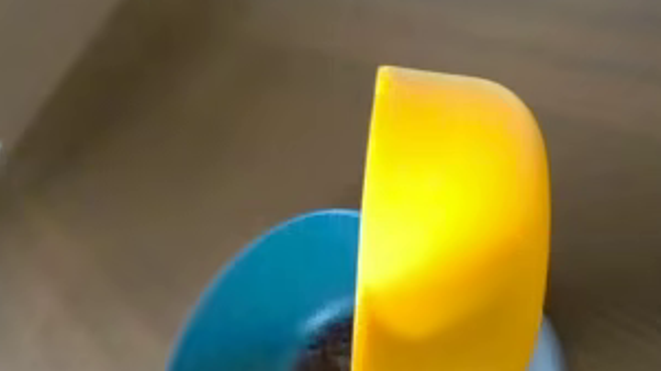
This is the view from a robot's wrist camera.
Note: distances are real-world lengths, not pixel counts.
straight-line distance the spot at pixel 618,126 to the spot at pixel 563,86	5.2 centimetres
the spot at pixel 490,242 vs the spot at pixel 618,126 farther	the spot at pixel 618,126
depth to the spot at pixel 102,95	89.5 centimetres
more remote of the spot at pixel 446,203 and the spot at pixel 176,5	the spot at pixel 176,5
